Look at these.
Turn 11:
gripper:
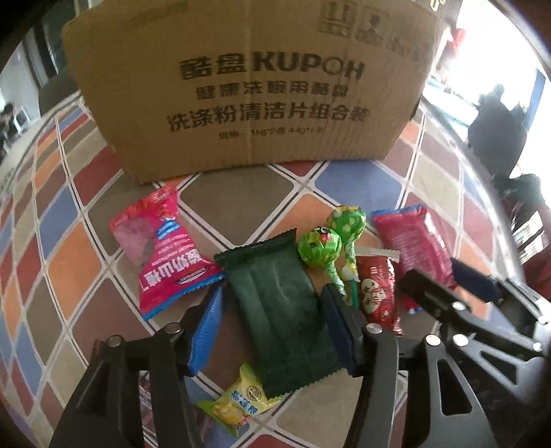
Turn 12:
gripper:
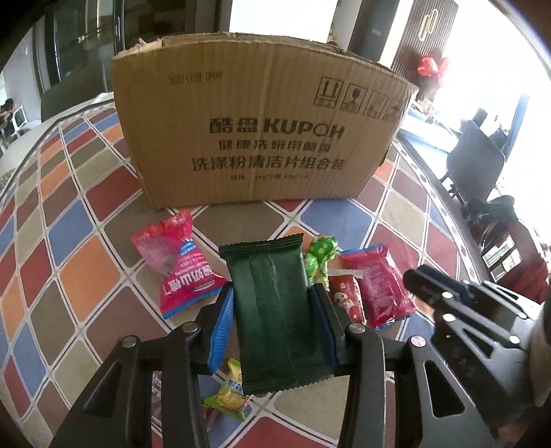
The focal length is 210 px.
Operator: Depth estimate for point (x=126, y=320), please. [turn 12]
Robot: 131 mm
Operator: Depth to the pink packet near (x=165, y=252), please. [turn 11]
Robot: 107 mm
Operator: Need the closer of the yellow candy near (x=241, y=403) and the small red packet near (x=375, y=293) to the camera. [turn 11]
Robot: The yellow candy
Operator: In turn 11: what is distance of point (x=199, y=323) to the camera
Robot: 80 mm
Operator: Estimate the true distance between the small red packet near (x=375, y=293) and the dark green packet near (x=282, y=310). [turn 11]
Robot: 54 mm
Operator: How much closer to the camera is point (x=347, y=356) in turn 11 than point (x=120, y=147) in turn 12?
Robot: 171 mm
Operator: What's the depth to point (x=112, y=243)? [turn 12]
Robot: 163 mm
